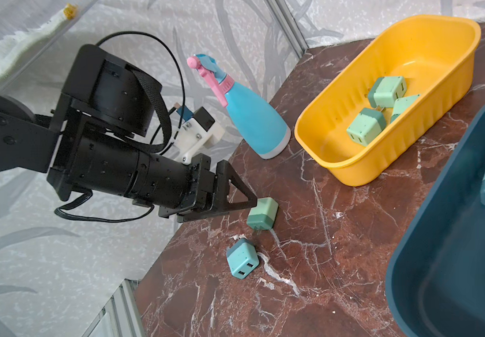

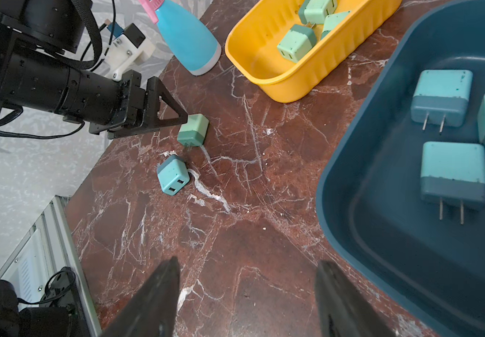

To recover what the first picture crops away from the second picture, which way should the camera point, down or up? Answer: down
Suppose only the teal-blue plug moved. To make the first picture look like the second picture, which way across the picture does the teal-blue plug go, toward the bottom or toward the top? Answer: toward the top
